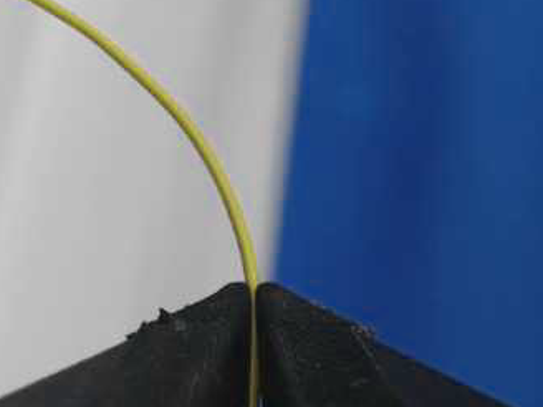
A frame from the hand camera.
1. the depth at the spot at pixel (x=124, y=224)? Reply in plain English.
Roughly 0.305 m from the viewpoint.
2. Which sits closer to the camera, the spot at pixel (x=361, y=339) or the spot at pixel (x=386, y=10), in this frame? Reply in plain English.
the spot at pixel (x=361, y=339)
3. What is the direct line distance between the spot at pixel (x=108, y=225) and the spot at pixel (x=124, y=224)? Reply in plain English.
Just about 0.005 m.
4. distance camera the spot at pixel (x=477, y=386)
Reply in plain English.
0.309 m, roughly.
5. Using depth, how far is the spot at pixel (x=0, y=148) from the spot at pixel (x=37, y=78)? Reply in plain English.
Approximately 0.026 m.
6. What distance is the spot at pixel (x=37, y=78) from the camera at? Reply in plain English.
0.315 m.
